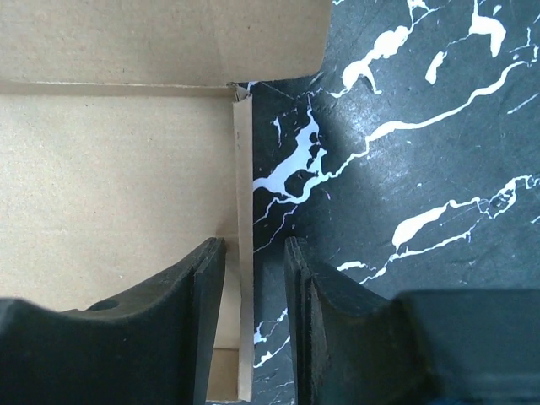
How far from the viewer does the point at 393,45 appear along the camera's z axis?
0.122m

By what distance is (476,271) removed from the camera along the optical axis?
0.149m

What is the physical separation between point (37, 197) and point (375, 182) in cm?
15.3

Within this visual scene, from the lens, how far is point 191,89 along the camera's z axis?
0.135 metres

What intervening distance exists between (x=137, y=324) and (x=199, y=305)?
0.043m

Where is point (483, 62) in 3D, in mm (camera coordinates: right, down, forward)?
(79, -53, 121)

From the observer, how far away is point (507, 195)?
0.136 metres

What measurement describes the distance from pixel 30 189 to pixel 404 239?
17.1 centimetres

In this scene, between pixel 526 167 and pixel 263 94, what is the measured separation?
110mm

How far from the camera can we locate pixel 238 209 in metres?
0.144

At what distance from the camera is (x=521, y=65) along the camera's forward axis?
0.393 feet

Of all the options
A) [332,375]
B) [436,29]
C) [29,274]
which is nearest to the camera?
[332,375]

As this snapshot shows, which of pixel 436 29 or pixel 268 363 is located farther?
pixel 268 363

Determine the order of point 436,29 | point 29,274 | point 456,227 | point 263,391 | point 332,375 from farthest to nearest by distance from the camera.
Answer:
point 263,391 → point 29,274 → point 456,227 → point 436,29 → point 332,375

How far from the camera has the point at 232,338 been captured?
17.6 cm

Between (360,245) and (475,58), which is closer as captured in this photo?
(475,58)

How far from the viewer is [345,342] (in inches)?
2.39

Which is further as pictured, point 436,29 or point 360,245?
point 360,245

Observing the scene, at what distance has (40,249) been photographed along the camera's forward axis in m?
0.161

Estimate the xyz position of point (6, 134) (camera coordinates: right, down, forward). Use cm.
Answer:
(-11.4, -3.1, 14.2)

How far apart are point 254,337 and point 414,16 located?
0.160m

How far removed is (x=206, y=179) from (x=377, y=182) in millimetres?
74

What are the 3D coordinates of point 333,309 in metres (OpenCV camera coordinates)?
(0.014, 0.022, 0.071)
